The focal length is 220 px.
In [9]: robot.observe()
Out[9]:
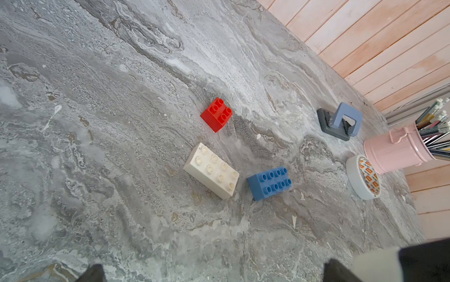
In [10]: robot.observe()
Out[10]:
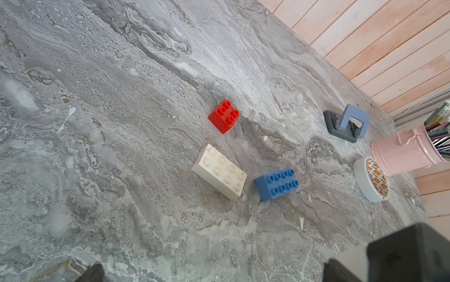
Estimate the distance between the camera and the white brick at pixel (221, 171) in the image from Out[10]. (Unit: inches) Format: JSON {"result_in": 10.2}
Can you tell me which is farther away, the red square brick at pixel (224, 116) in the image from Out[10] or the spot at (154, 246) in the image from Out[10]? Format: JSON {"result": "red square brick at pixel (224, 116) in the image from Out[10]"}
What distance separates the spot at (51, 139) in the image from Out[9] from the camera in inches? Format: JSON {"result_in": 7.4}
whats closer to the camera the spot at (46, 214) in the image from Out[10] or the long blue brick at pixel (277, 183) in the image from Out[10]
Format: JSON {"result": "spot at (46, 214) in the image from Out[10]"}
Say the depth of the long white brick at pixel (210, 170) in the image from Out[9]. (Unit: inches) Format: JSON {"result_in": 10.0}
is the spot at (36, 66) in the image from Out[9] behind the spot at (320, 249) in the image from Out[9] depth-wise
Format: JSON {"result": false}
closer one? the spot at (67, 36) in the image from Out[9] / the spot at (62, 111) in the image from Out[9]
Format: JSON {"result": "spot at (62, 111) in the image from Out[9]"}
